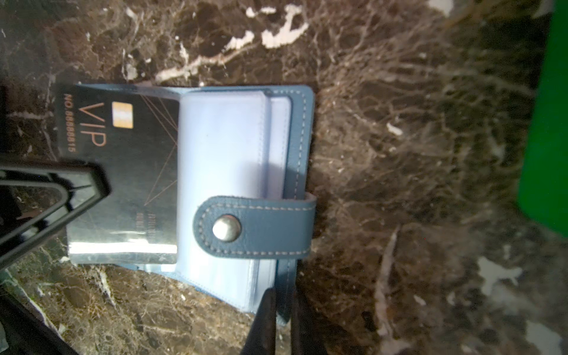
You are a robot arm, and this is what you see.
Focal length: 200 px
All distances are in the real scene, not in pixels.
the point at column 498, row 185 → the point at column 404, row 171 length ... 2.8 cm
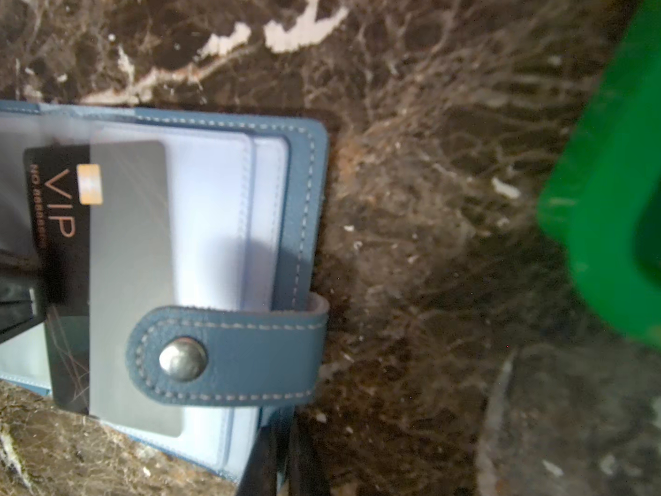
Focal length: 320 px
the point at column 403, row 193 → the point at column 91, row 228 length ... 9.1 cm
